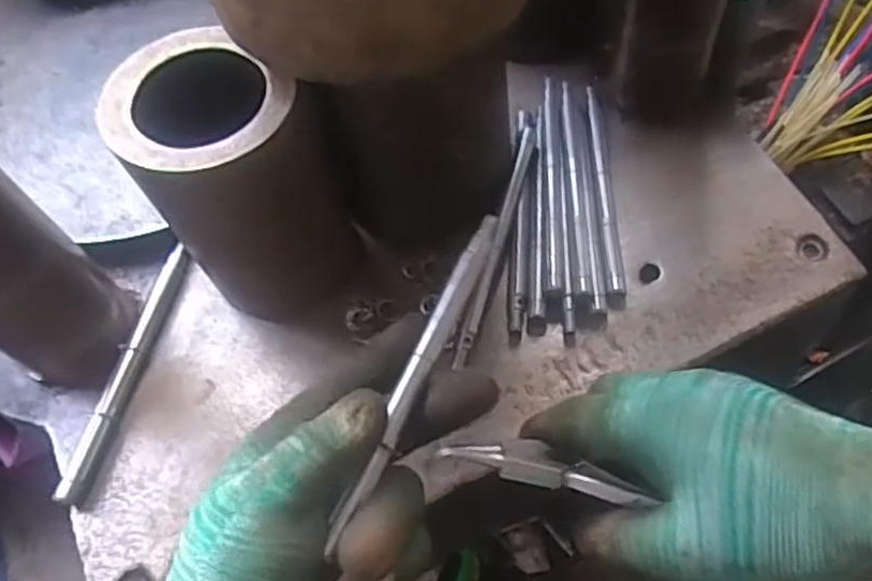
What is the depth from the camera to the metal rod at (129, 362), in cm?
41.0
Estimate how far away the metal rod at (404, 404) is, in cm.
30.8
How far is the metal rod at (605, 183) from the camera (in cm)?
46.1
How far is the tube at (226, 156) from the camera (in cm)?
38.7
